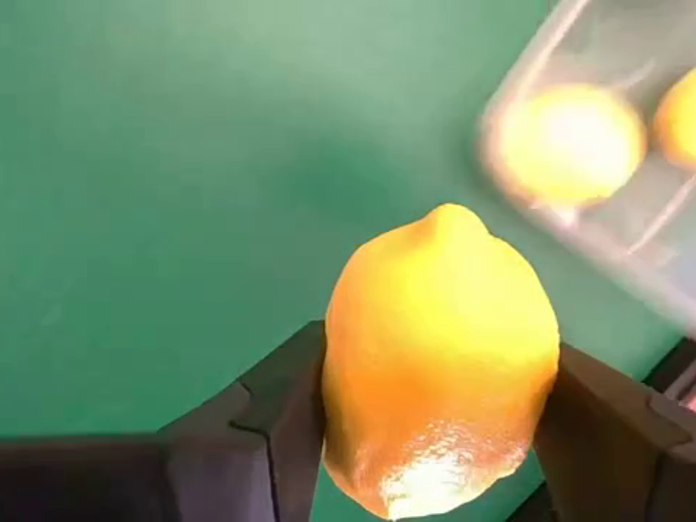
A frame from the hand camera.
- What's the straight distance from the surface at (661, 116) over to the surface at (648, 373)?
[A] 15.9 cm [B] 23.3 cm
- A
- The surface at (190, 297) — depth?
[A] 41.8 cm [B] 67.1 cm [C] 107.6 cm [D] 26.0 cm
- D
- Range to the surface at (661, 116)?
[A] 22.4 cm [B] 43.1 cm
- A
- The surface at (300, 122) is how far from the camera?
[A] 4.1 cm [B] 23.5 cm [C] 7.3 cm [D] 13.1 cm
- B
